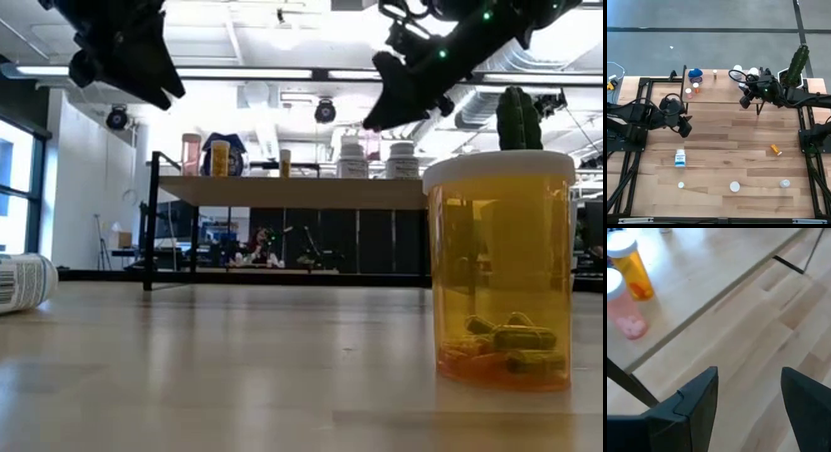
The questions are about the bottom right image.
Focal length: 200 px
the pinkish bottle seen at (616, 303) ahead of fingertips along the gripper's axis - 5cm.
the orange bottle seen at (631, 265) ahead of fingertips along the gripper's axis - 9cm.
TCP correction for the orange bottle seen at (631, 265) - Left: 10cm, then up: 6cm.
